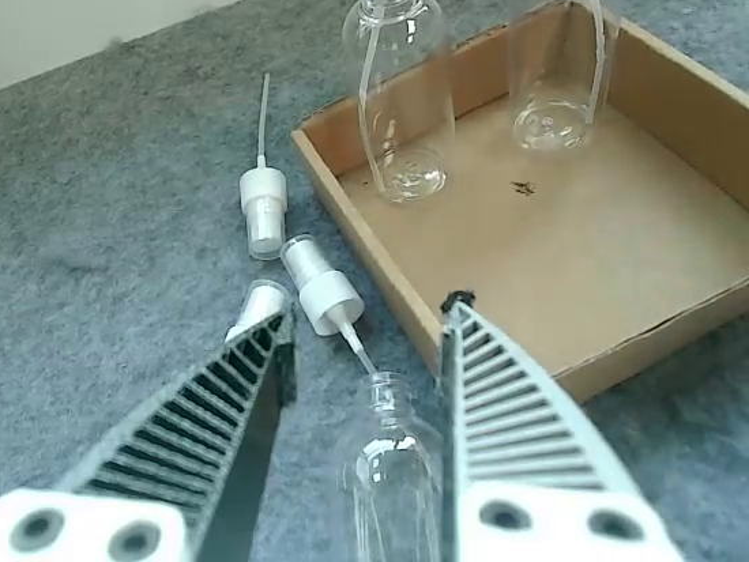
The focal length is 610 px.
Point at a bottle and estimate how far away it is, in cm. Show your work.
Pixel: (396, 25)
Endpoints: (346, 59), (447, 48)
Size in the image = sqrt((447 - 346)^2 + (59 - 48)^2) = 102 px
Actual size: about 3.8 cm
Depth = focal length * actual size / size in the image = 610 * 3.8 / 102 = 22.7 cm
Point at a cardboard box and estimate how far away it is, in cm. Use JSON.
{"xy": [605, 268], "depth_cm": 24.6}
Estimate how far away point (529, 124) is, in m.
0.287
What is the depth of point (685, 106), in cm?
25.5
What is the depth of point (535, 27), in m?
0.243
